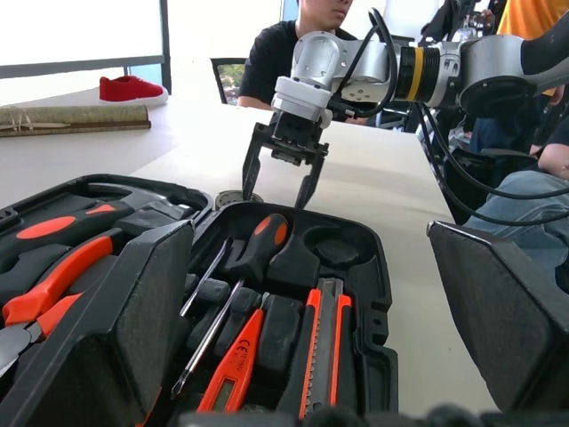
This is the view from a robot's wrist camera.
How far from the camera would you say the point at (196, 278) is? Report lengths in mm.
Depth: 231 millimetres.
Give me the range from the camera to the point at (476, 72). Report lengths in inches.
Depth: 13.3 inches.
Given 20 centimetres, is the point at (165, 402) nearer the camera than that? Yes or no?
yes
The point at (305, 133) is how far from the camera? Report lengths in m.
The point at (305, 133) sits about 0.342 metres away.
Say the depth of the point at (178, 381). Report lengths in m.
Looks like 0.170 metres.
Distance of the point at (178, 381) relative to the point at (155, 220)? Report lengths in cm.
Best guess: 15.0 centimetres.
